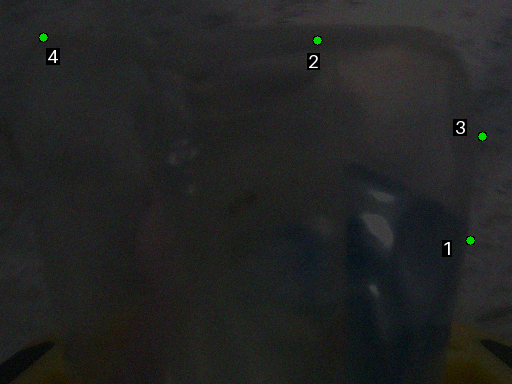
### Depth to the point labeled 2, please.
The point labeled 2 sits about 0.401 meters away.

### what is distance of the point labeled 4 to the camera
Close to 0.423 meters.

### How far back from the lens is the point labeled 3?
0.462 meters, roughly.

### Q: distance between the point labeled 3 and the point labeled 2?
Somewhere around 0.289 meters.

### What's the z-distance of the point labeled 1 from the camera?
Approximately 0.618 meters.

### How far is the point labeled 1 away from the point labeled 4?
I'd say 0.800 meters.

